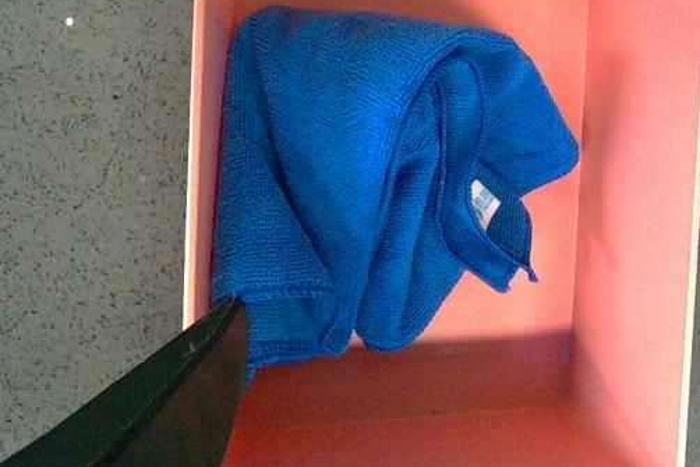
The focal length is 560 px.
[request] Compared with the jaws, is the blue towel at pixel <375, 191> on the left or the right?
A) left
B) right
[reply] A
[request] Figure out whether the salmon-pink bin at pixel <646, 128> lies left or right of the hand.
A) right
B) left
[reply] A
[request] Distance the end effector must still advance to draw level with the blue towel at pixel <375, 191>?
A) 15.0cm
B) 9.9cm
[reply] A
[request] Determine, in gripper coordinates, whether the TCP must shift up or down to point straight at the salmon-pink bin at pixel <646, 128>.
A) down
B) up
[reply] A
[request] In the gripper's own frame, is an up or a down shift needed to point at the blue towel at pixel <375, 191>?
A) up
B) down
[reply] B
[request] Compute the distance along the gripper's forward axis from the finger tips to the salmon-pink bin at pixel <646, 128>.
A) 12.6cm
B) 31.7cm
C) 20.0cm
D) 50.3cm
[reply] C
